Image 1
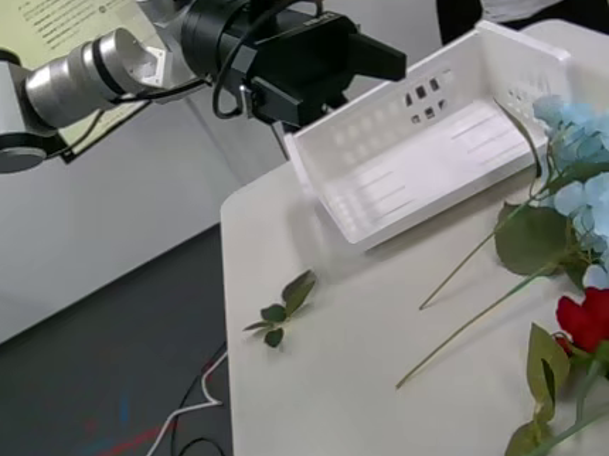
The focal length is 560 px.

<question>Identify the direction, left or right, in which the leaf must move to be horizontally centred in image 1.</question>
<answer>Left</answer>
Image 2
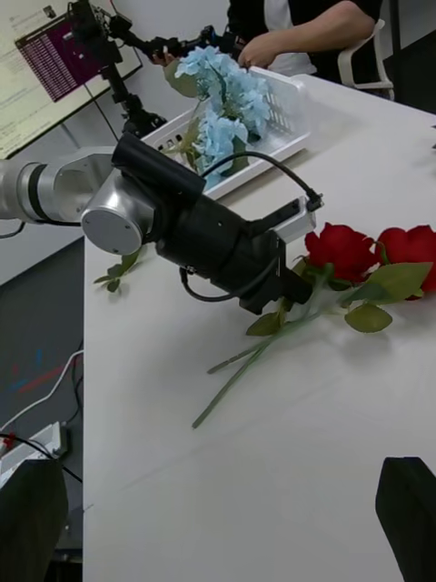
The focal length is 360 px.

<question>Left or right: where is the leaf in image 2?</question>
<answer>Right</answer>
